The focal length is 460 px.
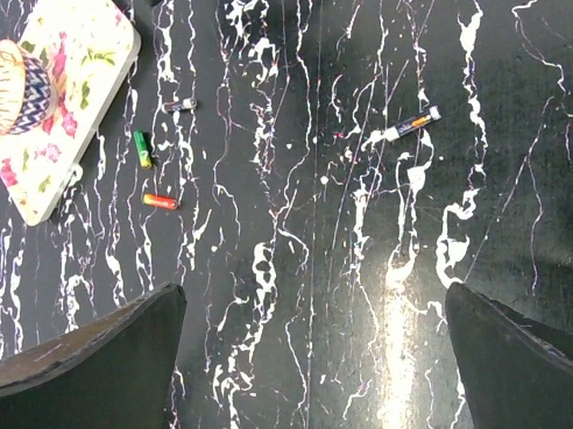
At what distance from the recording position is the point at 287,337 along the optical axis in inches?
15.55

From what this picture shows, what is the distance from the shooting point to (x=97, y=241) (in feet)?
1.832

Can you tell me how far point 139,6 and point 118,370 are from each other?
53.4 centimetres

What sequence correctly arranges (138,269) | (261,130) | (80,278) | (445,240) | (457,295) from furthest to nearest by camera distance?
(80,278) → (138,269) → (261,130) → (445,240) → (457,295)

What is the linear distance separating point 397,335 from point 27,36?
2.072 feet

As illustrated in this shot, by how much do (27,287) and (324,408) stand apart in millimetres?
474

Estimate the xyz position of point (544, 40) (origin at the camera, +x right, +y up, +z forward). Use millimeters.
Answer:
(172, 117, 295)

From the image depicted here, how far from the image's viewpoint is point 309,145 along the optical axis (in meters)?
0.396

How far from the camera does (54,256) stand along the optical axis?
608 mm

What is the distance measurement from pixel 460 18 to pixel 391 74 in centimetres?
6.3

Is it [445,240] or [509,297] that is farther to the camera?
[445,240]

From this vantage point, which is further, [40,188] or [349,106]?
[40,188]

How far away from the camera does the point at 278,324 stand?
0.401 m

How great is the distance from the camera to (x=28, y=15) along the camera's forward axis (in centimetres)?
68.3

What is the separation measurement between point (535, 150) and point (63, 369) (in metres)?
0.302

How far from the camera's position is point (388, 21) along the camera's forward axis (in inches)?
14.24

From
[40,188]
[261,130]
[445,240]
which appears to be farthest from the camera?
[40,188]

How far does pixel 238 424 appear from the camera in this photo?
0.419m

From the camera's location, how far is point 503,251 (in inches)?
11.77

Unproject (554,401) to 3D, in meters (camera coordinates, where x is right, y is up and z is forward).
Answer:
(0.048, -0.034, 0.076)

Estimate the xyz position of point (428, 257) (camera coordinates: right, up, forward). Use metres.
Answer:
(0.105, -0.032, 0.329)

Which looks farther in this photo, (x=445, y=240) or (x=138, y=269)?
(x=138, y=269)
